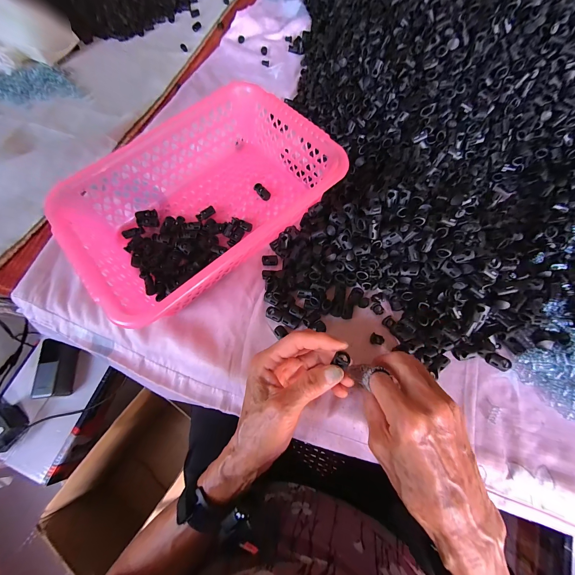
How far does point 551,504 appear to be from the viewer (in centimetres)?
23.2

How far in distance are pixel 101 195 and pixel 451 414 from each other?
43.7cm

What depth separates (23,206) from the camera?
395 millimetres

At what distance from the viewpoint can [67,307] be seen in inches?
12.71

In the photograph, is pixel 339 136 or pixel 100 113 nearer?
pixel 339 136

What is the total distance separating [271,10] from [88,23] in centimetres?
38.4

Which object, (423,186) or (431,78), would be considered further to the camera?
(431,78)

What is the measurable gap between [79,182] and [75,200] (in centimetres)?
2.2

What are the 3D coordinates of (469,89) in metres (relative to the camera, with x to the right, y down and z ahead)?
(0.234, -0.255, 0.333)

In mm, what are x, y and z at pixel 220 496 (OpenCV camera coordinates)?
(-60, 190, 235)

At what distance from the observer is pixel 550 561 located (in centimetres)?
33.9

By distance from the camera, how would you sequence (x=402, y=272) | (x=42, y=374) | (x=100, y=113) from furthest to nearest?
(x=42, y=374) > (x=100, y=113) > (x=402, y=272)

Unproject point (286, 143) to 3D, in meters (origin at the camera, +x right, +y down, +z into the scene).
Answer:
(-0.002, -0.196, 0.355)

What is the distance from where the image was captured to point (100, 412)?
0.619 meters

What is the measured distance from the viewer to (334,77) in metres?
0.408

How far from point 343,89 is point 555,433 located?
1.609ft

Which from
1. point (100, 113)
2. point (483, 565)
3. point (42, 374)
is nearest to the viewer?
point (483, 565)

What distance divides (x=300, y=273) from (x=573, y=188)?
1.179 feet

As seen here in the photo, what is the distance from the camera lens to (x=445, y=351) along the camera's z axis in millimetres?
273

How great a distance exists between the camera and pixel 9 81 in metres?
0.484

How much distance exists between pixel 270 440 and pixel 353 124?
410 mm

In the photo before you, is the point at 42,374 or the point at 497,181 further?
the point at 42,374

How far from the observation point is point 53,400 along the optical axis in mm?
596
